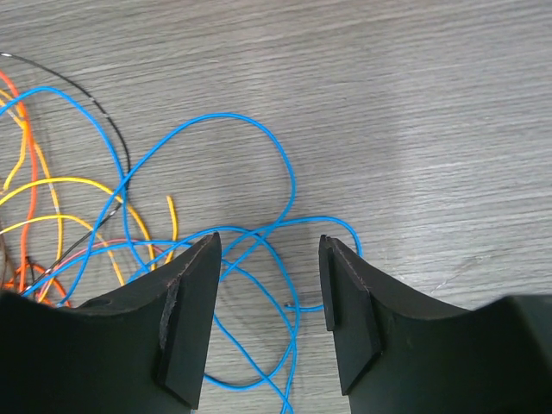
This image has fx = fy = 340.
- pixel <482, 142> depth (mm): 179
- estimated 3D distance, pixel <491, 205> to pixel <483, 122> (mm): 45
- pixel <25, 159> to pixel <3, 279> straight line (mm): 72
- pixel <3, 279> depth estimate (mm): 199
